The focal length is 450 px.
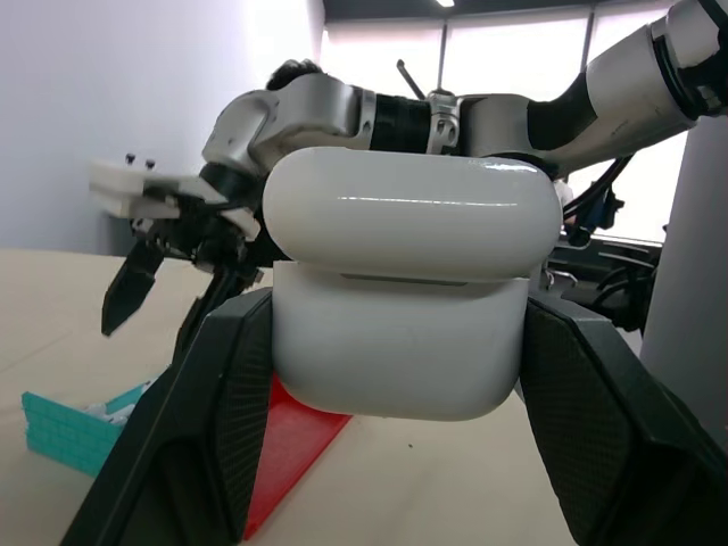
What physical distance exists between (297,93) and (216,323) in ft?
0.854

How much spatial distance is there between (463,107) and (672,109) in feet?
0.430

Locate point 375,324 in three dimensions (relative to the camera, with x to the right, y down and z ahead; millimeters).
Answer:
(2, 9, 84)

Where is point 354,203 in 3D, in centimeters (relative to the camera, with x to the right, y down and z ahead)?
(-0.2, -1.2, 7.6)

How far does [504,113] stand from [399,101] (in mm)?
74

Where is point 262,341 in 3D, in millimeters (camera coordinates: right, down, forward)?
(-19, 12, 83)

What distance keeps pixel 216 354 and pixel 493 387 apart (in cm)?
5.0

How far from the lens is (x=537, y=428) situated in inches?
3.30

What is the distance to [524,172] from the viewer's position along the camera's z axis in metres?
0.080

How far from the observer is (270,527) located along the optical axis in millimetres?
224

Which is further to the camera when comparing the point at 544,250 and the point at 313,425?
the point at 313,425

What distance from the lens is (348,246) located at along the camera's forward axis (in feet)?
0.254

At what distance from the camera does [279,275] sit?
0.089 meters

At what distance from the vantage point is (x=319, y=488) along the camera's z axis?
25.4 centimetres

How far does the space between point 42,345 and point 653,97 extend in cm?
50.7

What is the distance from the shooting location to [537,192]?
0.257 ft

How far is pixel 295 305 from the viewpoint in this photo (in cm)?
8.6

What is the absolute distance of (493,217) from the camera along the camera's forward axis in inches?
2.98

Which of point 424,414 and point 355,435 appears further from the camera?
point 355,435

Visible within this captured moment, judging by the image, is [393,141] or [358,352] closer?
[358,352]

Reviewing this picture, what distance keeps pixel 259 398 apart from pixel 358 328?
0.072 feet
